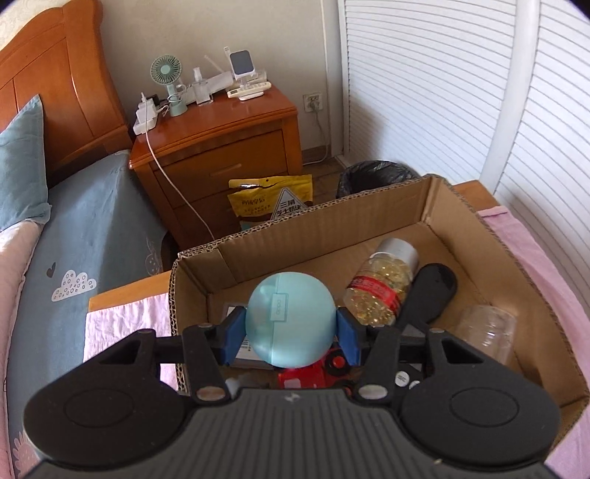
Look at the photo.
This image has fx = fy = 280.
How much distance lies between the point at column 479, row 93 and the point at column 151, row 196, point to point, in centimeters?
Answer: 88.7
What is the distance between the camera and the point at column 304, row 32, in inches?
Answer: 32.1
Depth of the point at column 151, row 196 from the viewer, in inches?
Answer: 28.0
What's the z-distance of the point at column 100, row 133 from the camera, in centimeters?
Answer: 65.9
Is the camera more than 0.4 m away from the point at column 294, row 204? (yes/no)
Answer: yes
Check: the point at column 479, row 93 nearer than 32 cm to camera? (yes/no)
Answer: no
